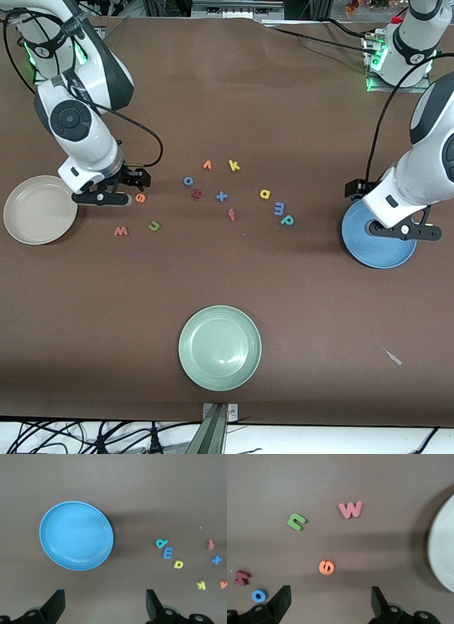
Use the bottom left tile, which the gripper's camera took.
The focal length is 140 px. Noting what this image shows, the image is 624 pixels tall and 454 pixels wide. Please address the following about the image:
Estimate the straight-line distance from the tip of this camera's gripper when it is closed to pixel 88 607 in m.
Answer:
0.375

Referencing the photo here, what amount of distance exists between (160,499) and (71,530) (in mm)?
255

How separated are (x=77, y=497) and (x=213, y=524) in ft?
1.260

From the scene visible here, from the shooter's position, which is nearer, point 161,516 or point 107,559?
point 161,516

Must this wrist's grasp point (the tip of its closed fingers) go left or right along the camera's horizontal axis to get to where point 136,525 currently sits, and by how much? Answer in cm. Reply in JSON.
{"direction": "right", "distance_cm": 7.3}

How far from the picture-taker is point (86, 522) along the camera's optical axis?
0.375 meters

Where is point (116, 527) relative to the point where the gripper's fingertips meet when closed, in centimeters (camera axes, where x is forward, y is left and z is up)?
(22.2, -1.5, 9.8)

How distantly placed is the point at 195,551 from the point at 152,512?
185 millimetres

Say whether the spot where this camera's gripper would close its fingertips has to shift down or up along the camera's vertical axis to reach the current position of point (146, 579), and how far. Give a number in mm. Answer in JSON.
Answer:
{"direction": "down", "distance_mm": 64}

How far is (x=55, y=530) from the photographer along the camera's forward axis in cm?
38.1

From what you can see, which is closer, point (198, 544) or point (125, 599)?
point (198, 544)

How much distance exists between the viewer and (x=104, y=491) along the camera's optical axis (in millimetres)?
353

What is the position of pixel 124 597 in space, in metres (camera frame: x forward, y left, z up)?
(0.472, -0.035, -0.197)

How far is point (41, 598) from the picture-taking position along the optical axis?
468mm

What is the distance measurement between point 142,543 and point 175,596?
236 mm

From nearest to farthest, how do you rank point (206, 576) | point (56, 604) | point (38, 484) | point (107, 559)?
point (56, 604) < point (38, 484) < point (107, 559) < point (206, 576)

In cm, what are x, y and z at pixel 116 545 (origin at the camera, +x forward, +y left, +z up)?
(40.5, -0.7, -1.4)

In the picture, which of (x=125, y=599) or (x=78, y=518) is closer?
(x=78, y=518)

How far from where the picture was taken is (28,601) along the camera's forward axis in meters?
0.471

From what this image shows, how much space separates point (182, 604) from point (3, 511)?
635mm

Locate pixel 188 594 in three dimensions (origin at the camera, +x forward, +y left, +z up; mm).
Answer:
(472, -256, -187)

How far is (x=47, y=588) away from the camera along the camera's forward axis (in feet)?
1.491

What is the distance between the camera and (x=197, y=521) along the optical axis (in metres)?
0.383

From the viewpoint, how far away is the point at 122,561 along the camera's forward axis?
0.423 metres

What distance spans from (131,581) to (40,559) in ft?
0.961

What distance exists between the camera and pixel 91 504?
363 millimetres

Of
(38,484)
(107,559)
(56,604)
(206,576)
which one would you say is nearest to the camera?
(56,604)
